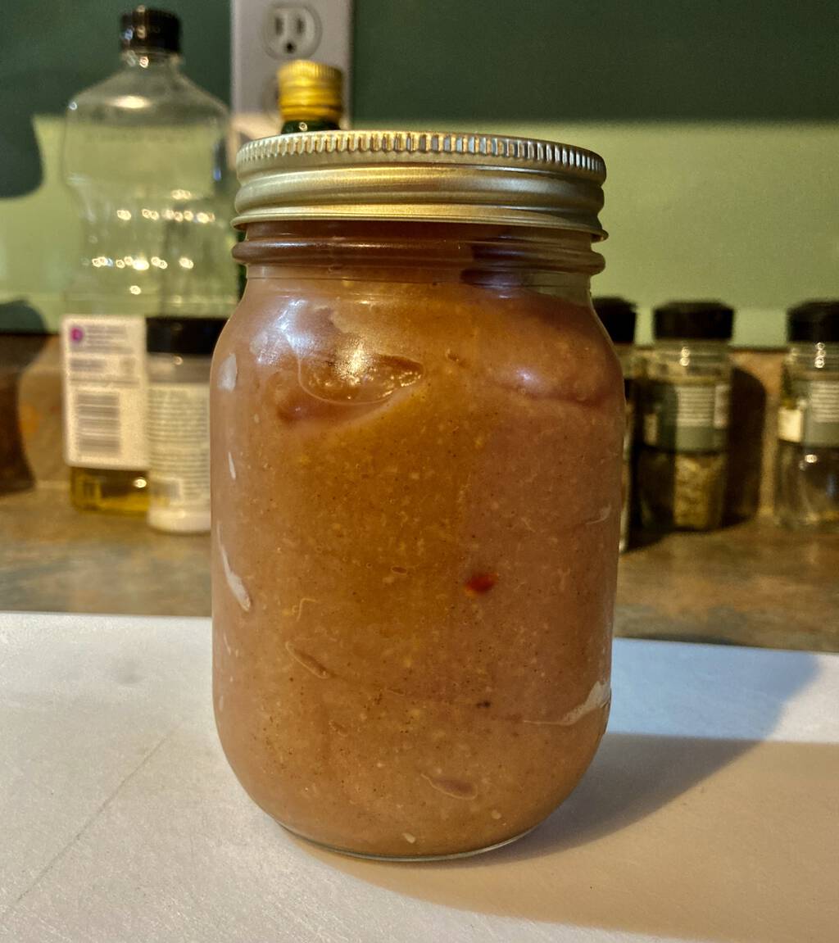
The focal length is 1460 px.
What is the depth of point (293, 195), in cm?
30.9
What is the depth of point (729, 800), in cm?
34.5
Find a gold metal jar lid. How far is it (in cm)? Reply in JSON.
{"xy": [420, 179], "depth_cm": 30.3}
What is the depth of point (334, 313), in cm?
31.1
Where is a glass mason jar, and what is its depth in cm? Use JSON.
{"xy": [414, 488], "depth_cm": 30.9}
